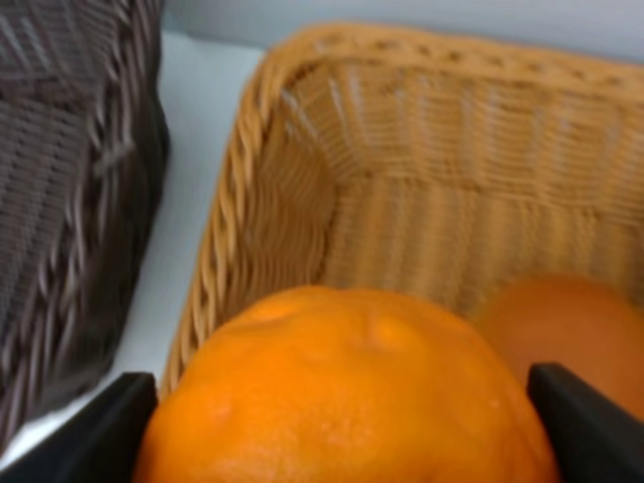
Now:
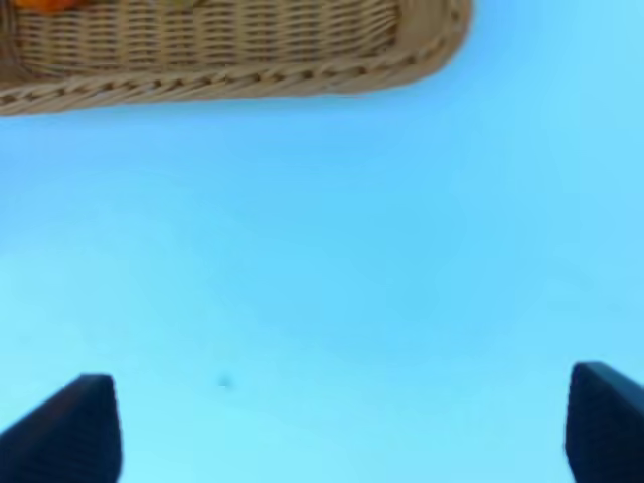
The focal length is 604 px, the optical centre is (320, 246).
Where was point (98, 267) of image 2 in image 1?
out of view
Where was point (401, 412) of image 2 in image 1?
out of view
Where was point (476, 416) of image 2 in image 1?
out of view
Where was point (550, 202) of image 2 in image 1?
out of view
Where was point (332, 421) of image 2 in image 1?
out of view
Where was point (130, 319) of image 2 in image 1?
out of view
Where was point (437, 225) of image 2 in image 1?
out of view
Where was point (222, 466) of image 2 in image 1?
out of view
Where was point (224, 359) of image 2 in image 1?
out of view
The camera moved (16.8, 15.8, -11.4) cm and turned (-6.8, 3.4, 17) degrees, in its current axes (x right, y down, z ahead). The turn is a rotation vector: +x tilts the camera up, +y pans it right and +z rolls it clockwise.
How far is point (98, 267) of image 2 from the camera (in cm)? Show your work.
Match in image 1: out of view, so can't triangulate
Estimated depth: about 37.2 cm
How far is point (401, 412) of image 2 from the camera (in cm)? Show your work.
Match in image 1: out of view, so can't triangulate
Estimated depth: about 34.2 cm
